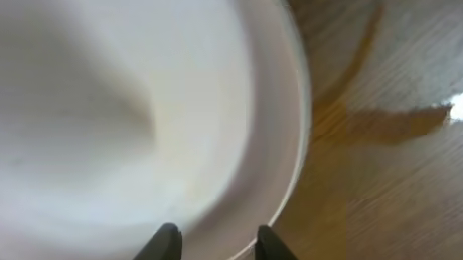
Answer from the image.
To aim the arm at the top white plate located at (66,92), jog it 7.0 centimeters left and 1.9 centimeters up.
